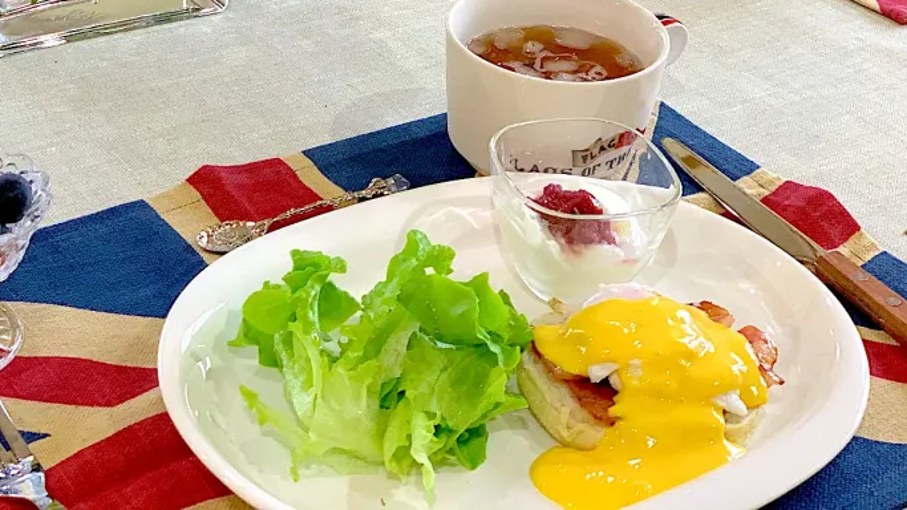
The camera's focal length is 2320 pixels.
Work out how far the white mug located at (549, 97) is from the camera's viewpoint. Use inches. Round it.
38 in.
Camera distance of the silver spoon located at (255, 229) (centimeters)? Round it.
94 cm.
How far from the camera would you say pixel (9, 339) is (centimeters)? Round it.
87 cm.
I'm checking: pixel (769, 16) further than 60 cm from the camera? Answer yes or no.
Yes.
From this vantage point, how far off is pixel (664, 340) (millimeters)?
831 mm.
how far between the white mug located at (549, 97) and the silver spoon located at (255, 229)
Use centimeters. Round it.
13 cm.
